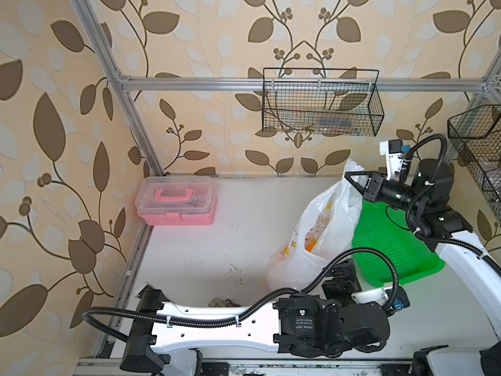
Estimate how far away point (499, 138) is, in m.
0.861
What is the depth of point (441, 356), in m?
0.608
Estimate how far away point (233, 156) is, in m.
1.193
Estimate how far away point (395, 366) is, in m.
0.767
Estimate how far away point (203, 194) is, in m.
1.013
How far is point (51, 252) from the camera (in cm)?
68.5
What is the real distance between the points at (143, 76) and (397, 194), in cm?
87.6
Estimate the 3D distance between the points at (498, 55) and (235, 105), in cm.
84.2
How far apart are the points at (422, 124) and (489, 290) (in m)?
0.786
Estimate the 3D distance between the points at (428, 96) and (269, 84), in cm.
55.1
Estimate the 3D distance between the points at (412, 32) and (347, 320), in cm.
84.5
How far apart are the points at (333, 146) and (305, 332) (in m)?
0.868
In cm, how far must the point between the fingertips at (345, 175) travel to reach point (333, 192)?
5.2
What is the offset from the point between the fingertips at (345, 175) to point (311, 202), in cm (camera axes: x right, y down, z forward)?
-8.1, 6.9, 2.1
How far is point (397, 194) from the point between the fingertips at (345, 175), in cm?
13.9
